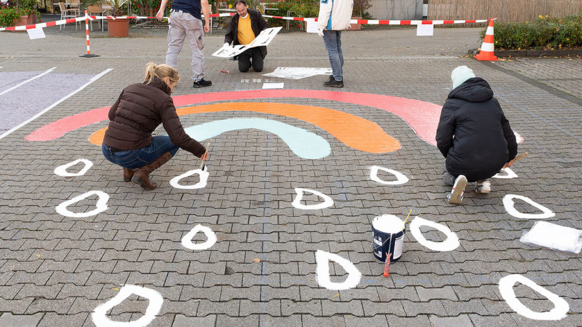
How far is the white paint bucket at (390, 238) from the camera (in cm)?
358.0
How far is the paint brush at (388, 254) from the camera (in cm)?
352.3
